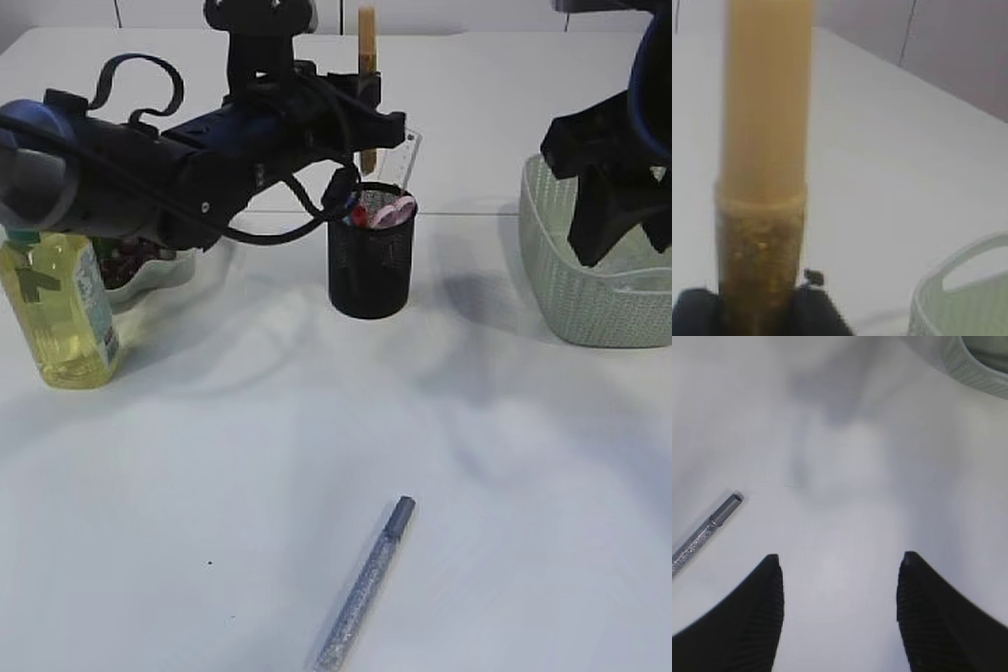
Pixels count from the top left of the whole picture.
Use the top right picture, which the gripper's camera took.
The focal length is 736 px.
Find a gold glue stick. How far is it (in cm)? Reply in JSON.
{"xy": [765, 186], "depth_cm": 10.7}
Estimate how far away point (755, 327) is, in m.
0.112
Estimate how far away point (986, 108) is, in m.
1.329
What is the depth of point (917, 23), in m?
1.153
